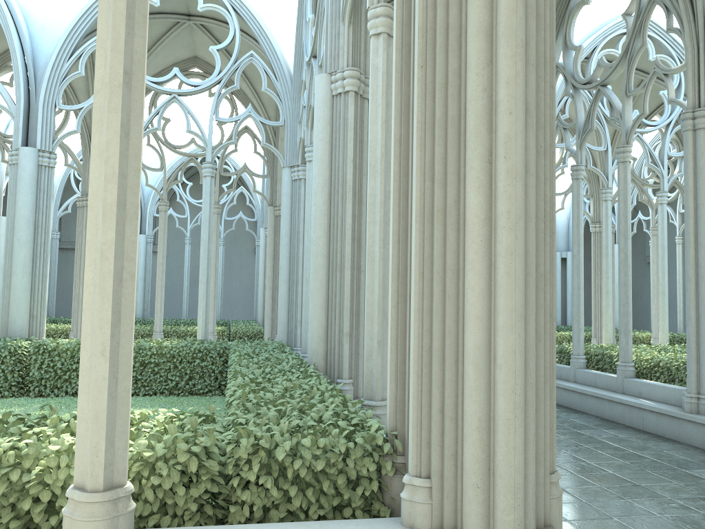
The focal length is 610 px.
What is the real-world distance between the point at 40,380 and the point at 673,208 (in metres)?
25.4

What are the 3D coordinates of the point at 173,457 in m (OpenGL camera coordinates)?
(-0.86, -0.93, -2.94)

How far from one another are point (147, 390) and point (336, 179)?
16.9 ft

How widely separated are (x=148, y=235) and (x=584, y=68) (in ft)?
52.9

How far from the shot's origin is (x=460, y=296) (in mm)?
2684

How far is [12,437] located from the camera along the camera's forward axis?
9.39 ft

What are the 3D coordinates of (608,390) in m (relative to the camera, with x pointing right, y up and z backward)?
(3.91, -1.92, -9.34)

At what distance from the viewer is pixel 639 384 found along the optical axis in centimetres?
863

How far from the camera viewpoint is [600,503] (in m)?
4.94

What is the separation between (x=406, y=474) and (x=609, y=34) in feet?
40.9

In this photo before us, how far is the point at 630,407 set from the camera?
27.3 feet

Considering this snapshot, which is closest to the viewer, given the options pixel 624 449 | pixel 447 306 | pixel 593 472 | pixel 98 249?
pixel 98 249

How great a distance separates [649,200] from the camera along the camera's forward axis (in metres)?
17.9

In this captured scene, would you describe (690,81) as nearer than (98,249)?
No

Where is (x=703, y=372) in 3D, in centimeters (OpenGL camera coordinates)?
(420, -130, -730)

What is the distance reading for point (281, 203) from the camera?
440 inches

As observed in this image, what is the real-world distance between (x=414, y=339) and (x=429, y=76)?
121 centimetres

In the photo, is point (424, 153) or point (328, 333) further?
point (328, 333)

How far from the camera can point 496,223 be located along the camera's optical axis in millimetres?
2615

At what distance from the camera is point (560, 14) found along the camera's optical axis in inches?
441

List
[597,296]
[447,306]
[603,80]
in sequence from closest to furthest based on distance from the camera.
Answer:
1. [447,306]
2. [603,80]
3. [597,296]

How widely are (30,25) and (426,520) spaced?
11808mm
